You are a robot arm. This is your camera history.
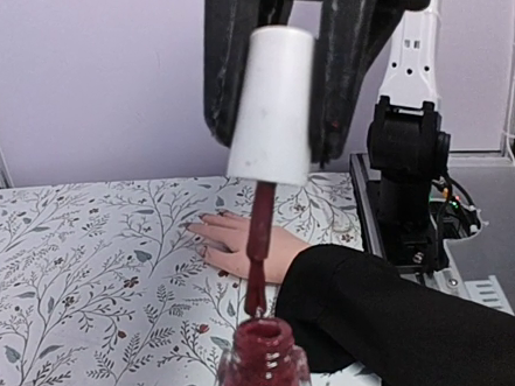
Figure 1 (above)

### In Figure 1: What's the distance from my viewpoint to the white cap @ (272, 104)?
2.8 in

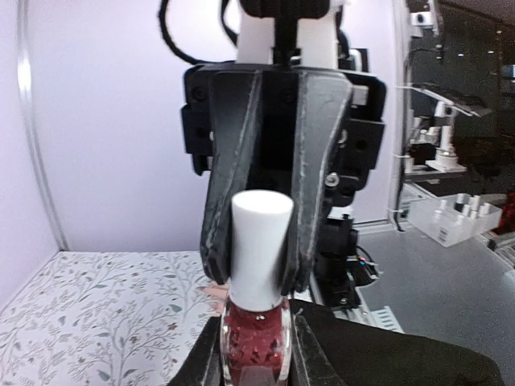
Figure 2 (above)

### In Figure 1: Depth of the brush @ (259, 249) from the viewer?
3.1 in

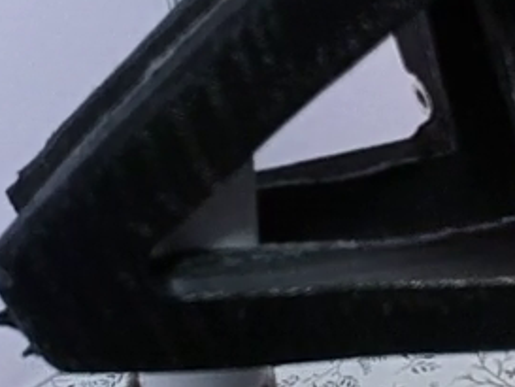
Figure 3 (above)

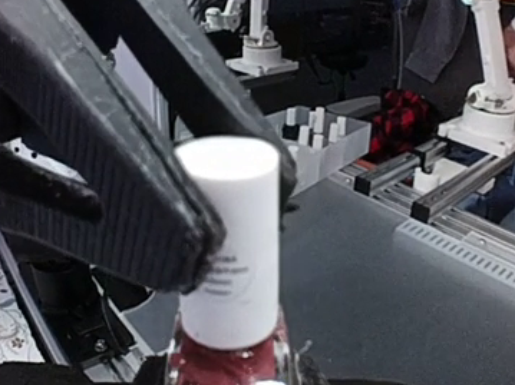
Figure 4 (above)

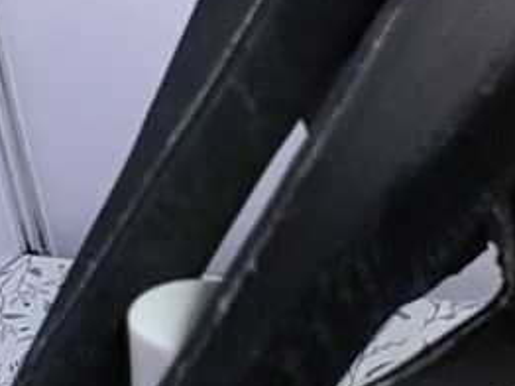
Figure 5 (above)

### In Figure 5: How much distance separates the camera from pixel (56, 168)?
32.2 in

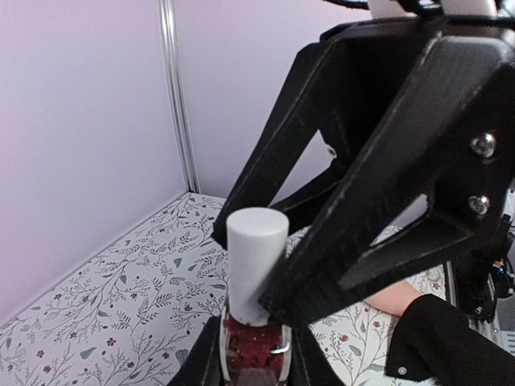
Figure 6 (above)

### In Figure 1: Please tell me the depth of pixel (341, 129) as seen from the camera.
2.9 in

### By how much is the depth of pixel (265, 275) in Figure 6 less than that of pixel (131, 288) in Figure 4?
18.5 in

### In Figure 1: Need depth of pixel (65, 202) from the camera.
24.2 in

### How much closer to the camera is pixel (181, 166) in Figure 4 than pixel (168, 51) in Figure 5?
25.0 in

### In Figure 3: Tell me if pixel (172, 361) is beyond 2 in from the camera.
Yes

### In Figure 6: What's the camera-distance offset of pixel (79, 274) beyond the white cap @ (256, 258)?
17.1 in

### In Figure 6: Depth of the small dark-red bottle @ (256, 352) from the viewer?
2.6 in

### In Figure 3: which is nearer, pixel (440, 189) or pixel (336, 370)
Pixel (440, 189)

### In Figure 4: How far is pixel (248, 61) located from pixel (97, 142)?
51.3 in

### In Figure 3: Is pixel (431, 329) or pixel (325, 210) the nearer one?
Pixel (431, 329)

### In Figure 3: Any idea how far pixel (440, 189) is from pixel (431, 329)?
1.1 in

